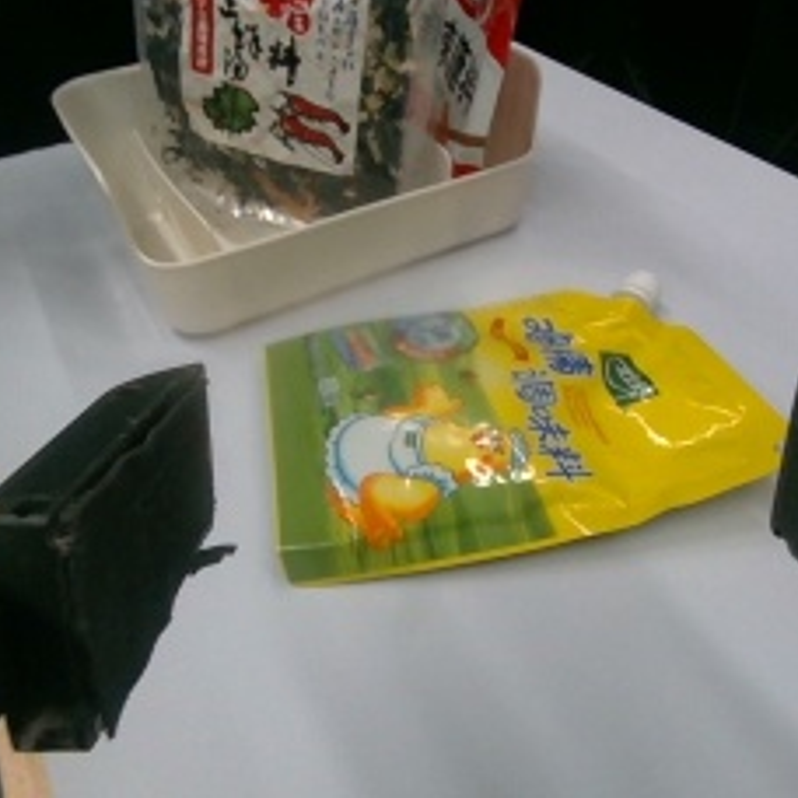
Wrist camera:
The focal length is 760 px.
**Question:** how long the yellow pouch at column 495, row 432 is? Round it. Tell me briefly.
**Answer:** around 8 in

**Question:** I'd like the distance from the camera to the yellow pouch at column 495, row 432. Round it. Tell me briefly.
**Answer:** Maybe 12 in.

